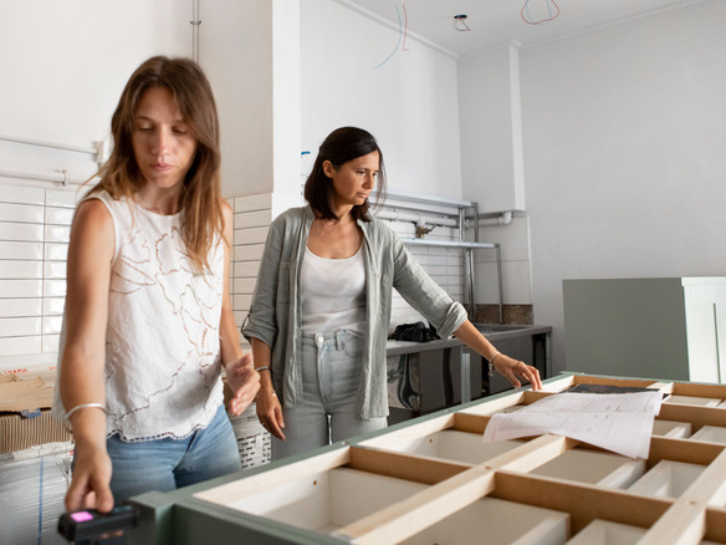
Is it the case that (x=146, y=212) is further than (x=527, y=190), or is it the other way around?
(x=527, y=190)

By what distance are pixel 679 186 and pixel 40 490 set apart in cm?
348

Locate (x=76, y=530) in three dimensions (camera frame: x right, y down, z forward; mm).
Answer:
(-245, 221, 504)

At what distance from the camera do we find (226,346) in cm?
103

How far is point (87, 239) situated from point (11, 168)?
1.47 m

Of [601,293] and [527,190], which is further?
[527,190]

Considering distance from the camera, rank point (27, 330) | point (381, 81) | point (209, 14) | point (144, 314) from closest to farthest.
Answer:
1. point (144, 314)
2. point (27, 330)
3. point (209, 14)
4. point (381, 81)

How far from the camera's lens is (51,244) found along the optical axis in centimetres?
210

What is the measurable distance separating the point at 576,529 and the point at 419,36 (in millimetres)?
3609

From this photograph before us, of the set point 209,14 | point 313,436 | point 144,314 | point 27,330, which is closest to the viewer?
point 144,314

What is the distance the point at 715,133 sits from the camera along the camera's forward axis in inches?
135

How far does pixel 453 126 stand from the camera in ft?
13.6

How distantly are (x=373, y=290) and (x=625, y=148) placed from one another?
9.21 ft

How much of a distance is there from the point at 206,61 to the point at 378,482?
237 cm

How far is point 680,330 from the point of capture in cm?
263

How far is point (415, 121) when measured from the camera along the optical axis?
12.4 feet

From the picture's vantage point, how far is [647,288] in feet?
8.95

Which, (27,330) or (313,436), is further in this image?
(27,330)

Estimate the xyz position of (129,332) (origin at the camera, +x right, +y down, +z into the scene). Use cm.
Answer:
(-34, 9, 86)

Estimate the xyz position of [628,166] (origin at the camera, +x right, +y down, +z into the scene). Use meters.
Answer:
(1.57, -0.63, 3.68)

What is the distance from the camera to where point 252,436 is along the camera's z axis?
1.79 m

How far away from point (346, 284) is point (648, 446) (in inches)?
30.3

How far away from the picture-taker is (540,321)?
3.93 metres
